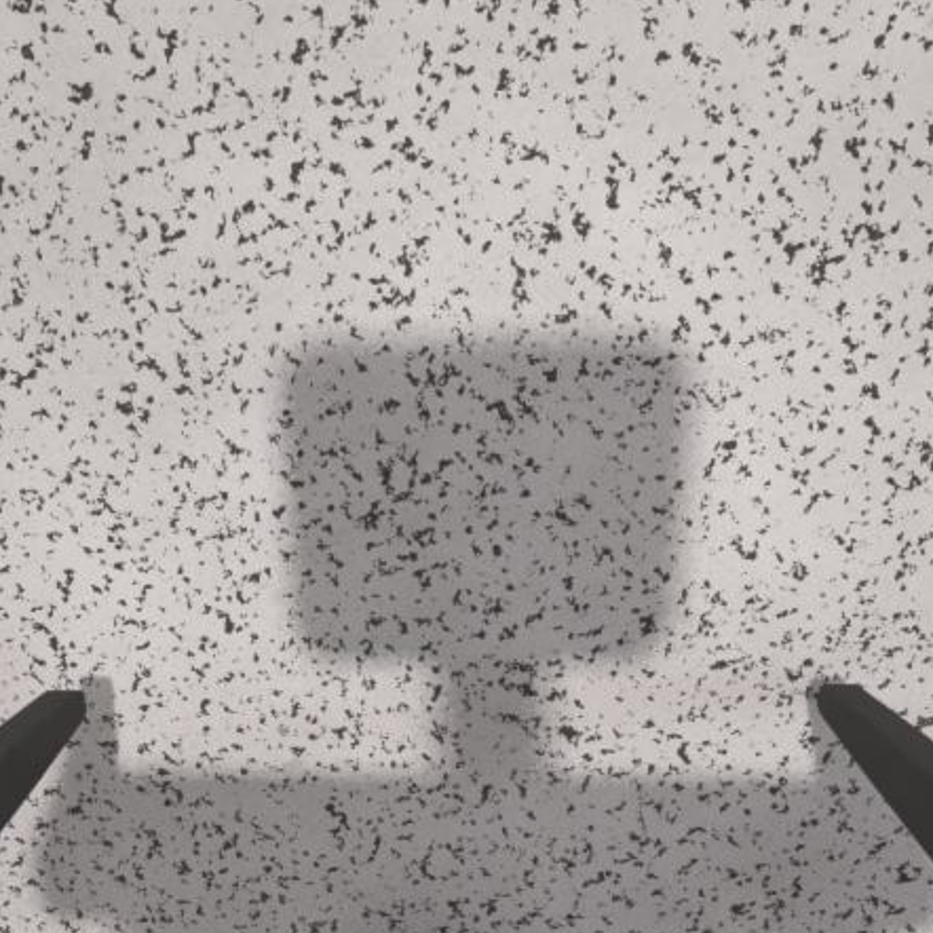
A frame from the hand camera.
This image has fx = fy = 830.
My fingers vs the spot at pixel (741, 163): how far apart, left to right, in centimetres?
Relative to the jaws, the side-to-side position of the spot at pixel (741, 163) is 3.4 centimetres right.
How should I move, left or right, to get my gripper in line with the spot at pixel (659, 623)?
Horizontally, the spot at pixel (659, 623) is offset from the gripper to the right.
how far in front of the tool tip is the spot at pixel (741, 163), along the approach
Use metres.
To be level with the spot at pixel (741, 163), the gripper must still advance 0.006 metres.
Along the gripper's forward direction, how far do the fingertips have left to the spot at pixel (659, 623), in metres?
Counting only the direction the gripper points, the spot at pixel (659, 623) is ahead of the jaw tips by 0.005 metres.
